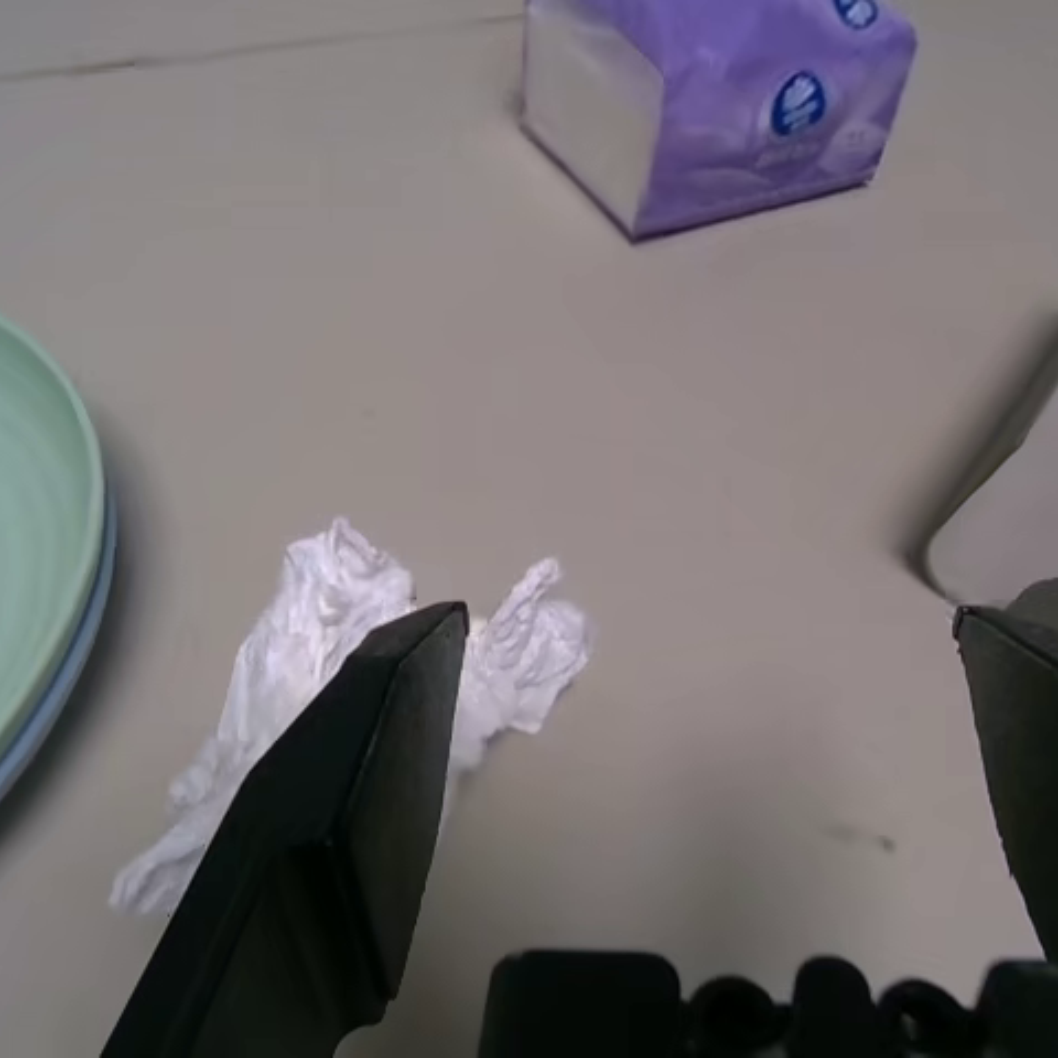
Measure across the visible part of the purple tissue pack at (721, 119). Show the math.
Real span ≈ 14.6 cm
Endpoints: (523, 119), (893, 119)
Apparent span = 893 − 523 = 370 px
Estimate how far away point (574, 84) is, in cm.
31.2
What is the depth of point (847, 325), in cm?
29.8
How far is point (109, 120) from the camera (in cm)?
32.1
